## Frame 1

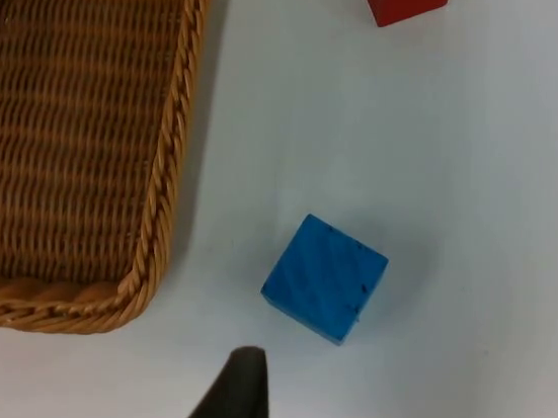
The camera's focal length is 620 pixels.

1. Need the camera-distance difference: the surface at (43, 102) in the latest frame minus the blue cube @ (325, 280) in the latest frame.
About 83 mm
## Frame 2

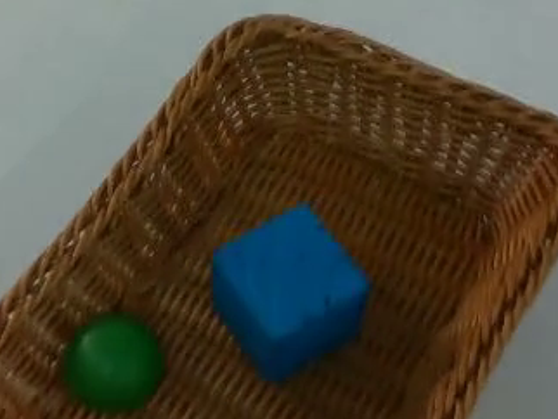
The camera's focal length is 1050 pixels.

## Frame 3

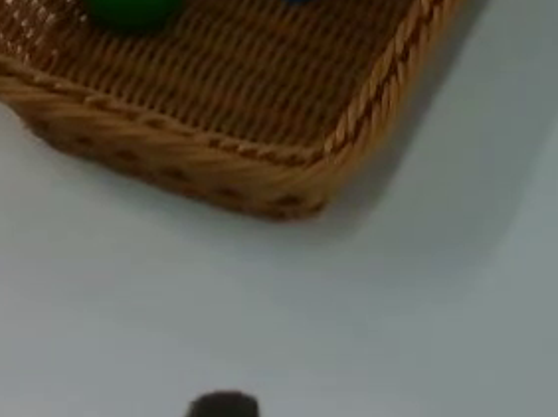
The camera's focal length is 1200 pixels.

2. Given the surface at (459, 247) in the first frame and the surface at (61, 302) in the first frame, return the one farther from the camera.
The surface at (459, 247) in the first frame
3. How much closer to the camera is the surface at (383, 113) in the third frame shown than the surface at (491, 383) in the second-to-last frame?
71 mm
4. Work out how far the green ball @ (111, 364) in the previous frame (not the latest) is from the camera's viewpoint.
About 445 mm
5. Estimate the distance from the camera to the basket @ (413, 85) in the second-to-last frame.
About 519 mm
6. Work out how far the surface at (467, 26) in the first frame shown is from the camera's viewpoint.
About 406 mm
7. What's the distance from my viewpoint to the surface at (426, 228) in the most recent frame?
About 479 mm
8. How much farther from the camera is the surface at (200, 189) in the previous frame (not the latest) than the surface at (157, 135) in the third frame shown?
98 mm
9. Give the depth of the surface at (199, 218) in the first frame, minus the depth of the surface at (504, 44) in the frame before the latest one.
-234 mm
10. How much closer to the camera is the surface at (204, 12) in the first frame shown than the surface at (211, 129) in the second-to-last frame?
176 mm
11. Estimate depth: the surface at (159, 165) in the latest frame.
About 461 mm
